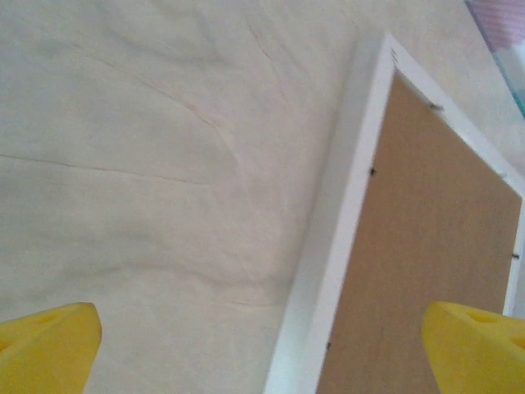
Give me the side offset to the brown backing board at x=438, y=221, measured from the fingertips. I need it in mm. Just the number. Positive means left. -165
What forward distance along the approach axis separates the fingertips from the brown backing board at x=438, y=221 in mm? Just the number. 186
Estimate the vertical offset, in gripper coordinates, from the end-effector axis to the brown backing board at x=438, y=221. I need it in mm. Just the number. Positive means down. 75
